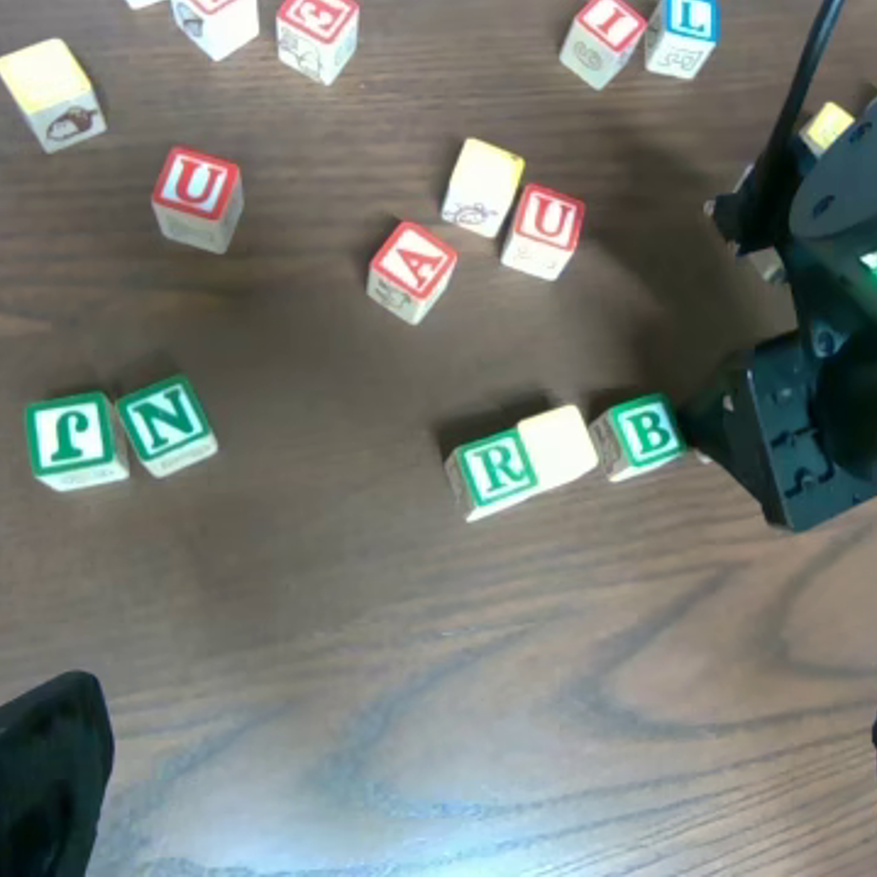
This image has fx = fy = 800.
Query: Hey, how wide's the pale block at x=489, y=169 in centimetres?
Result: approx. 3.0 centimetres
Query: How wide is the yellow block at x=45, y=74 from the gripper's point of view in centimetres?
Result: approx. 3.0 centimetres
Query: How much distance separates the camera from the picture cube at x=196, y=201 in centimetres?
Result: approx. 34.2 centimetres
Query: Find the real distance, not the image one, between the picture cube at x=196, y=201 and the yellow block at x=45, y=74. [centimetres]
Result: approx. 8.7 centimetres
